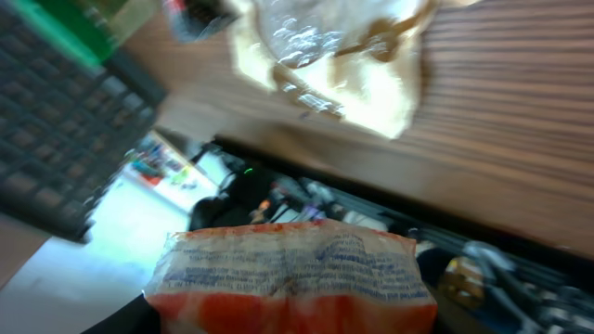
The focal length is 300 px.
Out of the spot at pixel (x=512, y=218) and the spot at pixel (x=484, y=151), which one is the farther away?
spot at pixel (x=512, y=218)
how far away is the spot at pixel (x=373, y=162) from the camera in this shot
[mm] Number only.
306
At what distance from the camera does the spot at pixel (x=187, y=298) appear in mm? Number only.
65
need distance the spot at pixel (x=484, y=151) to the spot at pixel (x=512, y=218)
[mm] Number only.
86
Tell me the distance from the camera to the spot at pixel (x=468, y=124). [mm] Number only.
190
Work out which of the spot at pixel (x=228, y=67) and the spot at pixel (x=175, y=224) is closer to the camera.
spot at pixel (x=228, y=67)
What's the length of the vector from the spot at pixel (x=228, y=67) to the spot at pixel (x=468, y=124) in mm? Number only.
229
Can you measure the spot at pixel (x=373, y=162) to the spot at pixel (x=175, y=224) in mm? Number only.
2729
